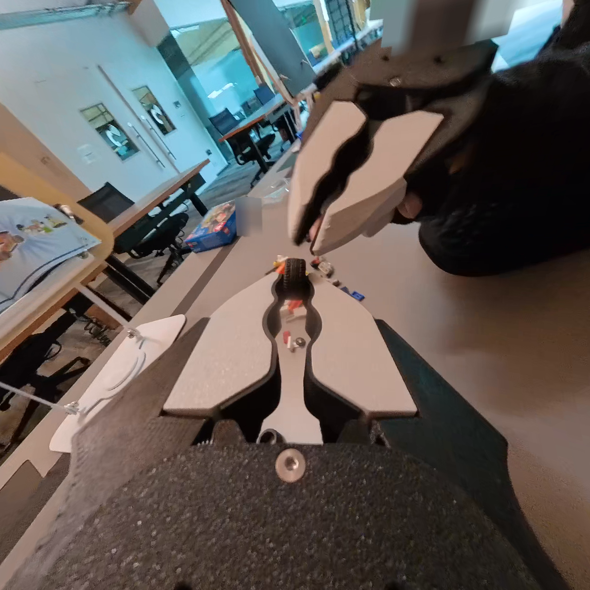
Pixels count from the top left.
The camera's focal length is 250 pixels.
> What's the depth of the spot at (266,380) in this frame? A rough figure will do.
7 cm
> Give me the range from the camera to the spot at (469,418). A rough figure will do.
6 cm
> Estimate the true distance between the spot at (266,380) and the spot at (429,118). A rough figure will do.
15 cm
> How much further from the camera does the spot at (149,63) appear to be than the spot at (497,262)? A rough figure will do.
454 cm
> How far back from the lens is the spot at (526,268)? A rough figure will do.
22 cm
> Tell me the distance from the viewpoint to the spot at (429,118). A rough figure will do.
13 cm
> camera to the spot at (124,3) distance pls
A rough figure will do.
419 cm
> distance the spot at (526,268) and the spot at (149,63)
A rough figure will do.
703 cm
